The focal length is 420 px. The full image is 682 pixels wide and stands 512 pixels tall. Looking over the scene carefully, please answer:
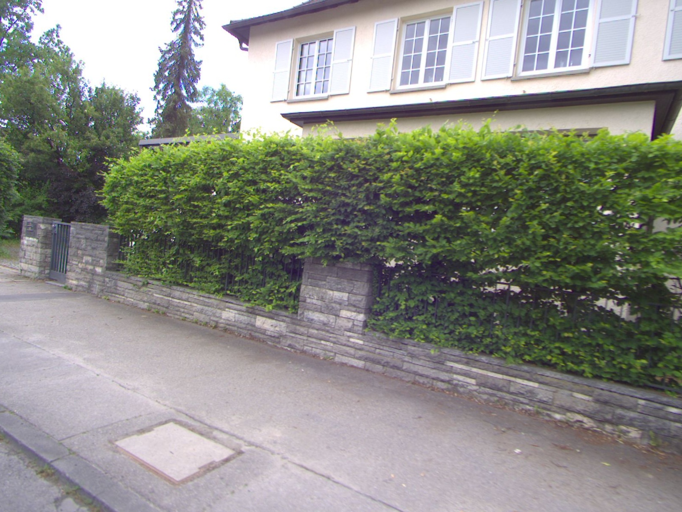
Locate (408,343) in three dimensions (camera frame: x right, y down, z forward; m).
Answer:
(0.81, 1.00, 4.98)

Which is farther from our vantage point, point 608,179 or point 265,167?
point 265,167

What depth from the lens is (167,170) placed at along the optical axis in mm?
6984

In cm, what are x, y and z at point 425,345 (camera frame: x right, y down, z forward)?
(98, 101, 487)

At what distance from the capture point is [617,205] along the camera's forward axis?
12.2 ft

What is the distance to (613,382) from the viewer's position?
4013mm

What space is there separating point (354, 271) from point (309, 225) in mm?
878

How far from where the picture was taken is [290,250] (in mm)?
5704

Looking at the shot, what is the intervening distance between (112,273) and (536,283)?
7.61 metres

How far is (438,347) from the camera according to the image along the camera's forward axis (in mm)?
4774

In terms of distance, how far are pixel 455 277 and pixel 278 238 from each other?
2436mm

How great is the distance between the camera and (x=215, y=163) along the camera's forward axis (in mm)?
6297

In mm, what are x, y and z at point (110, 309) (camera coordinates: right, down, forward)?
(-4041, 905, 7349)

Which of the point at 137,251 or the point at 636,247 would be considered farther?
the point at 137,251

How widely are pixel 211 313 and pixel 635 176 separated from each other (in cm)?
587

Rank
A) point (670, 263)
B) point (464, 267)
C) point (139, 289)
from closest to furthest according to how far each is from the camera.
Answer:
point (670, 263)
point (464, 267)
point (139, 289)

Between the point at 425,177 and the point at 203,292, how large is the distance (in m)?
4.17

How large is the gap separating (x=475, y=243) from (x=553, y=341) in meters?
1.28

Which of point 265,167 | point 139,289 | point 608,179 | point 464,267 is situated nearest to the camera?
point 608,179

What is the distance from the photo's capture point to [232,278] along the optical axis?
711 cm

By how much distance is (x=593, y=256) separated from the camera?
380 cm

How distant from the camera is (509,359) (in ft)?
14.5

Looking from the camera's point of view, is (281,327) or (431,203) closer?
(431,203)
